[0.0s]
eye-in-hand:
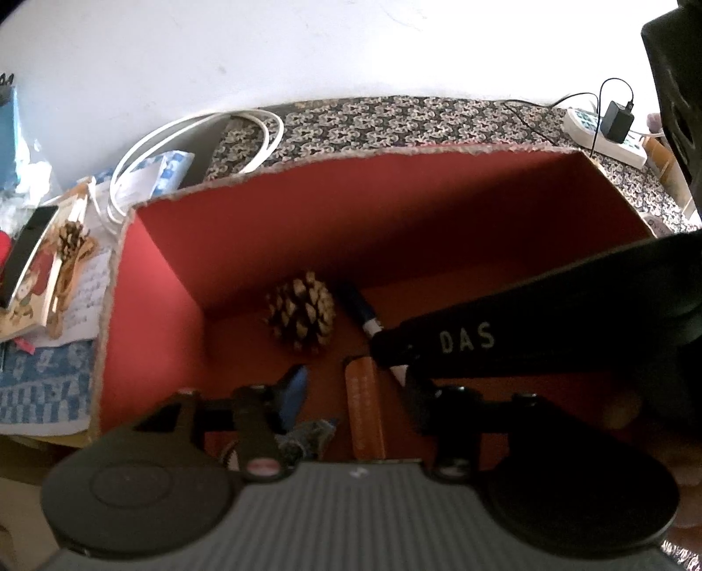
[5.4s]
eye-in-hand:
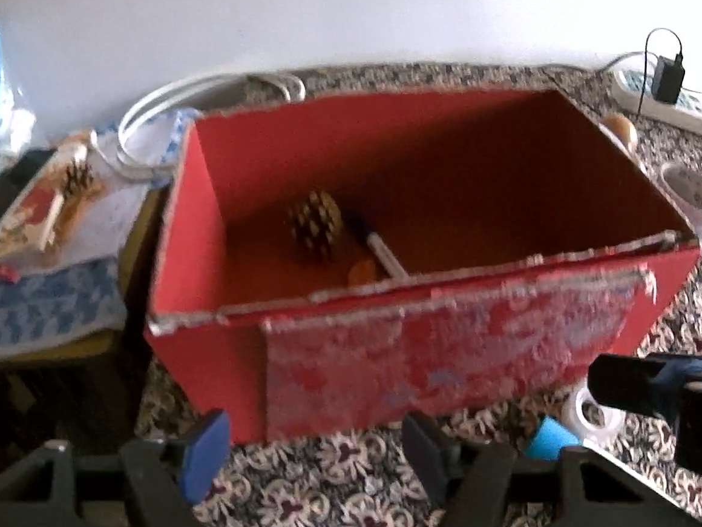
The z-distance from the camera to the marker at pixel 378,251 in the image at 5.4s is 14 inches.
